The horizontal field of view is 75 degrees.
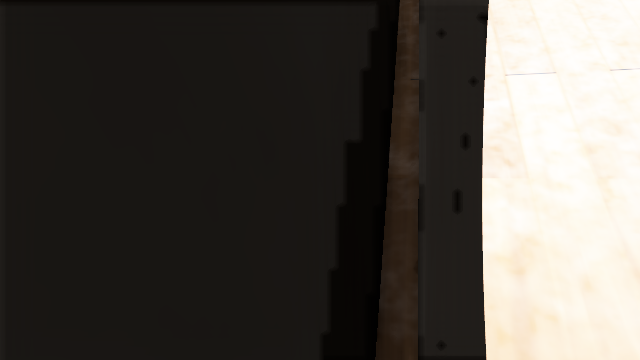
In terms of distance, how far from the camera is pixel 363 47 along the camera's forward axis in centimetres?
44.8

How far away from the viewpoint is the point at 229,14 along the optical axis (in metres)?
0.13

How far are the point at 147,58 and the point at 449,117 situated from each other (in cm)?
7.5

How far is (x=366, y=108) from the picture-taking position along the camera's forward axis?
0.48m

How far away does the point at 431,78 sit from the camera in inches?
3.48

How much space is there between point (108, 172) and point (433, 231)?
6.1 centimetres

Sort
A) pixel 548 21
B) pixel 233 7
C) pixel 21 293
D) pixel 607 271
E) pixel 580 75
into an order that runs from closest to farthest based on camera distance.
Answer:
pixel 21 293, pixel 233 7, pixel 607 271, pixel 580 75, pixel 548 21

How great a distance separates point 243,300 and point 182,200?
0.05m

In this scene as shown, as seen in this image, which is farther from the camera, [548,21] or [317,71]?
[548,21]

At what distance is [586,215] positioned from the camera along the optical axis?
70.1cm

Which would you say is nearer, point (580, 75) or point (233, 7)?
point (233, 7)

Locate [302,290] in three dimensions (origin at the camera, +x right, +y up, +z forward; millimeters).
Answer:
(-9, -57, 214)

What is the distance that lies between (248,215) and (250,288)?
0.03 meters

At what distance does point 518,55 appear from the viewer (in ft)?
3.39

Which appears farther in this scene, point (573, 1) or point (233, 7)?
point (573, 1)

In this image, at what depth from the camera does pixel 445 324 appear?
4.1cm

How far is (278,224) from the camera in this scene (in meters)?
0.18

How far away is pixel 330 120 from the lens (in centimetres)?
28.0

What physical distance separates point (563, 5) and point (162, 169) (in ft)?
4.47

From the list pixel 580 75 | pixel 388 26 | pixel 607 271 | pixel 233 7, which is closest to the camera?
pixel 233 7

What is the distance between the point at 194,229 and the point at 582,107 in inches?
38.49

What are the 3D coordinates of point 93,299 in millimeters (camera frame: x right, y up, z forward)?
(-41, -22, 76)

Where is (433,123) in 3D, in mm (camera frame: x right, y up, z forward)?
(21, 10, 76)
